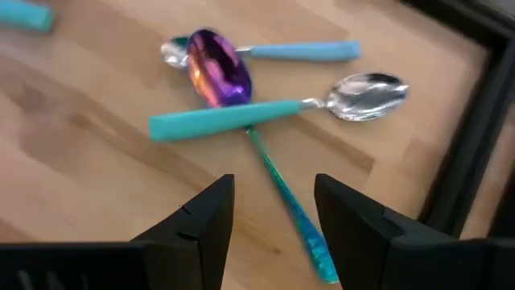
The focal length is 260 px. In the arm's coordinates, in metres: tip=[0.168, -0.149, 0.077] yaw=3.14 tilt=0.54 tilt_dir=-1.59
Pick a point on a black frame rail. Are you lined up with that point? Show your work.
Black frame rail: at (475, 138)
Going straight down, the gripper lands at: (269, 189)
Offset right in the image: about 0.161 m
Offset up in the image: about 0.039 m
Image right, in the arm's axes = (cos(yaw), sin(yaw)) = (cos(3.14), sin(3.14)) = (-1.000, 0.002)
Image up, in the arm's axes = (-sin(yaw), cos(yaw)) = (-0.002, -1.000)
Move = offset right * image right + offset up * image up = 0.161 * (-1.000, 0.002) + 0.039 * (-0.002, -1.000) = (-0.161, -0.039) m
New position = tip + move = (0.168, -0.149) + (-0.161, -0.039) = (0.007, -0.188) m
Distance to move = sqrt((-0.161)^2 + (-0.039)^2) = 0.166 m
Lined up (within 0.02 m)? 0.166 >= 0.02, so no
